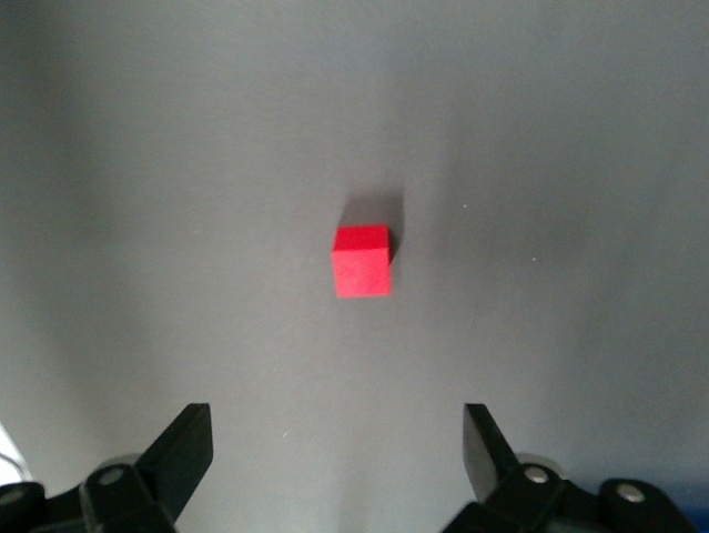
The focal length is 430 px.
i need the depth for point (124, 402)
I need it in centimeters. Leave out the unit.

40.6

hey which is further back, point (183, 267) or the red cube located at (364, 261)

point (183, 267)

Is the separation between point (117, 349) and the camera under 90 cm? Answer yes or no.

Yes.

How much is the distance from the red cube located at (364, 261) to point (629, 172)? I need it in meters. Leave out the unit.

0.174

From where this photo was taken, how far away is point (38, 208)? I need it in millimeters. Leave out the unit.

303

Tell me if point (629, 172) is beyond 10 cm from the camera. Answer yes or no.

Yes.

